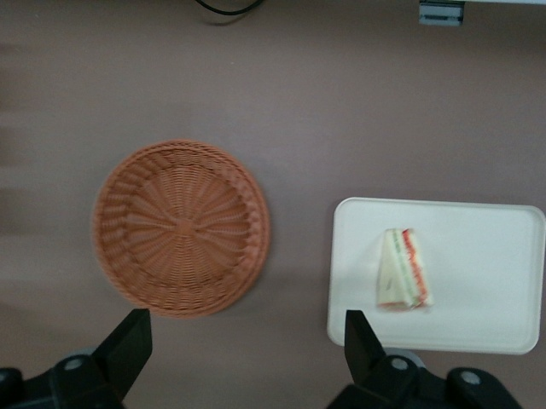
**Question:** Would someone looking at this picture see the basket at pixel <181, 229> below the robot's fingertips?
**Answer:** No

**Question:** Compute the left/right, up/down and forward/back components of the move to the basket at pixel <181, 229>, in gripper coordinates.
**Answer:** Left 14.9cm / down 5.2cm / forward 41.1cm

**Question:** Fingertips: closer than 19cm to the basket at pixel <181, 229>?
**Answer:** No

